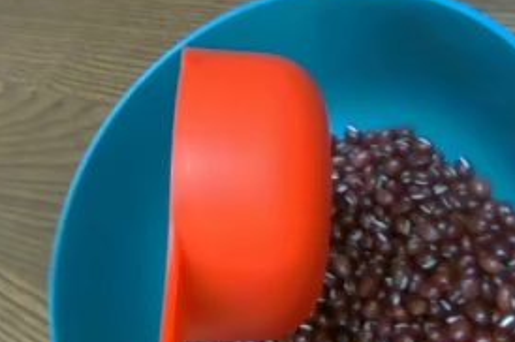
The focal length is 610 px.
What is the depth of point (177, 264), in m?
0.104
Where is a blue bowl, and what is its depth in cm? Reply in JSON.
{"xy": [418, 64], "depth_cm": 20.2}
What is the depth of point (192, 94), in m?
0.113
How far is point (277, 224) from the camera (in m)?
0.106
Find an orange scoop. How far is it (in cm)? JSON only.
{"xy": [250, 181], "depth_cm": 10.6}
